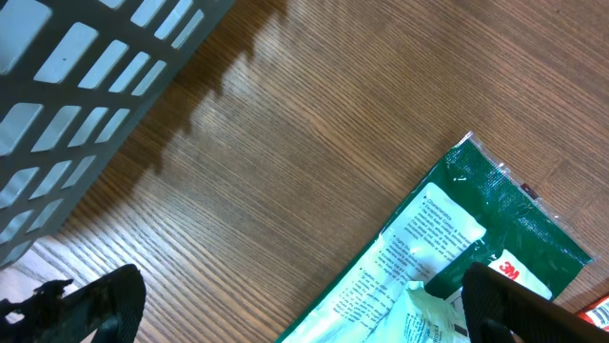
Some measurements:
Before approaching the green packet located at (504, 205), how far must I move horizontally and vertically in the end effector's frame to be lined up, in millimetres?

right by 146 millimetres, down by 48 millimetres

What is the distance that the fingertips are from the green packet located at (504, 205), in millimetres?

about 195 millimetres

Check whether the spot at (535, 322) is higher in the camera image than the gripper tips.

no

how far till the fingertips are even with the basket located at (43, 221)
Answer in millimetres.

about 98 millimetres

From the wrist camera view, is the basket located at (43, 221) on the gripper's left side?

yes

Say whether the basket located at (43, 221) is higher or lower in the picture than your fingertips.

higher

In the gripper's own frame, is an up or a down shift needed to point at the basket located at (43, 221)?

down

